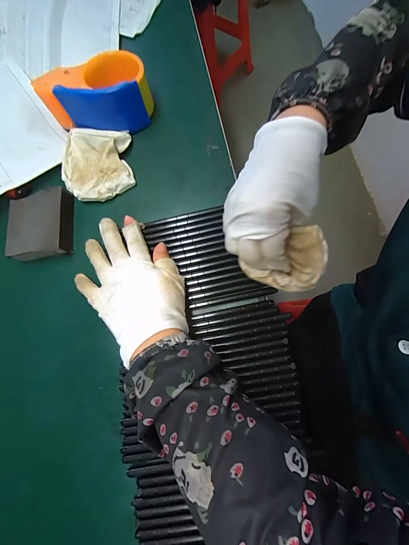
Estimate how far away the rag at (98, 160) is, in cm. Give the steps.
Endpoints: (61, 174), (134, 174)
Real size ≈ 9.4 cm
Apparent size = 134 - 61 = 73 px
Focal length ≈ 240 px
Distance = focal length * real size / apparent size = 240 * 9.4 / 73 = 30.9 cm
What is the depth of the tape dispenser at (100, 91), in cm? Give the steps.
Endpoints: (35, 91), (150, 91)
Real size ≈ 14.9 cm
Apparent size = 150 - 35 = 115 px
Distance = focal length * real size / apparent size = 240 * 14.9 / 115 = 31.1 cm
